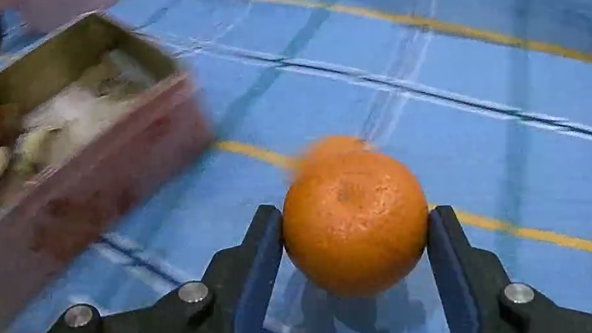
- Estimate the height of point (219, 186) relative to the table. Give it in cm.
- approx. 0.0 cm
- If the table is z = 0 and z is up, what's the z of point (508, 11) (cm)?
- approx. 1.7 cm
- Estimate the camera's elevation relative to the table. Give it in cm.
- approx. 14.7 cm
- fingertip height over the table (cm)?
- approx. 3.4 cm
